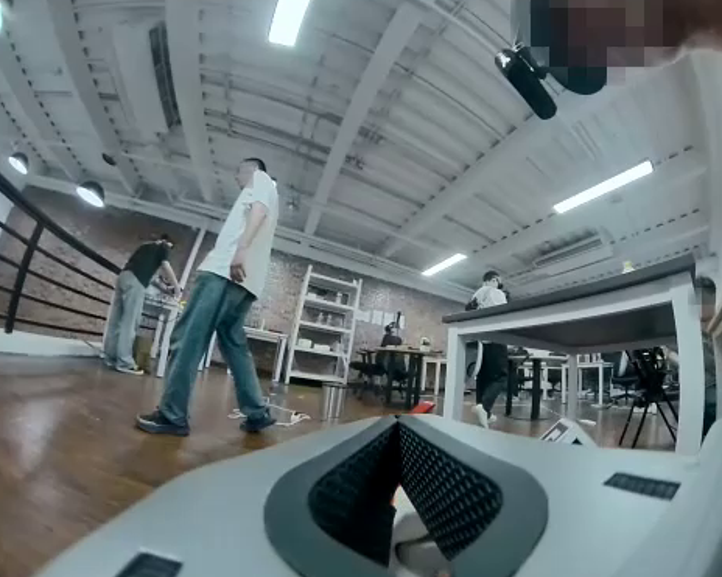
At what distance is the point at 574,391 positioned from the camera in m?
1.026

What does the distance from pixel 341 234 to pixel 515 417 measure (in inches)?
173.36

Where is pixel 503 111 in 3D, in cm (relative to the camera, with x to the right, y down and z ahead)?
(137.4, -184.7, 180.1)

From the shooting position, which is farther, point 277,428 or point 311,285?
point 311,285

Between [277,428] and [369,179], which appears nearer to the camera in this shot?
[277,428]

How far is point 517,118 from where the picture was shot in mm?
1816

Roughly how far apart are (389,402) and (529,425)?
5.755 feet

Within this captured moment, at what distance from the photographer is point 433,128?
88.42 inches

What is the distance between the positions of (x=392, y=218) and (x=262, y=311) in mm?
2912

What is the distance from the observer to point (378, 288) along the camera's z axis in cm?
527.2

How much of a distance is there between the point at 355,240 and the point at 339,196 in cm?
135.0

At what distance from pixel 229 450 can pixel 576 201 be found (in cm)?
368.1

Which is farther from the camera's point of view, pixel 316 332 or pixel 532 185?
pixel 316 332

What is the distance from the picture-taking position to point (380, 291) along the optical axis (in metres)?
5.259

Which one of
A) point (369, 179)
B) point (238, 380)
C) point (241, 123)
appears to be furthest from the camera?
point (369, 179)

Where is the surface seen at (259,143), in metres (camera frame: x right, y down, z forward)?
(-1.419, -1.941, 2.861)

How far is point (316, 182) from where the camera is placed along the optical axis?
3.505 meters

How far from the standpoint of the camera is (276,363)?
3.959m

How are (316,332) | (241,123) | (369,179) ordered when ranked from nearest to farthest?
(241,123) < (369,179) < (316,332)

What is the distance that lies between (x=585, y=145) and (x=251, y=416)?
4072 mm

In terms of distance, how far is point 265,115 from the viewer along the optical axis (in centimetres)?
242.7

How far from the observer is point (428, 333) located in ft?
17.786

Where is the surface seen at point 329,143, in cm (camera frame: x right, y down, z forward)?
(-44.2, -182.2, 274.6)
